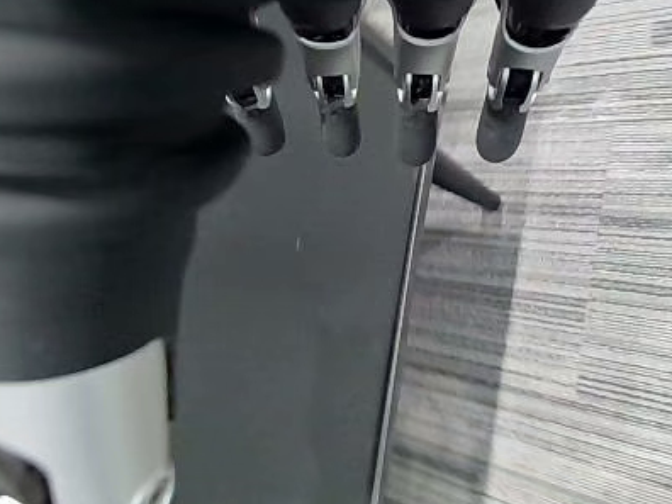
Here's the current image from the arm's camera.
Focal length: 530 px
Q: Tell me how far into the scene the surface at column 628, row 258 sits, measured from the camera.
A: 541mm from the camera.
Q: Report the point-to-point distance between the surface at column 550, row 124 and the surface at column 659, row 82.
A: ~116mm
Q: Calculate the distance from the surface at column 616, row 168 to the surface at column 494, row 374.
A: About 265mm apart.
Q: Tell me the distance from the viewpoint to the surface at column 494, row 374.
A: Somewhere near 609mm.
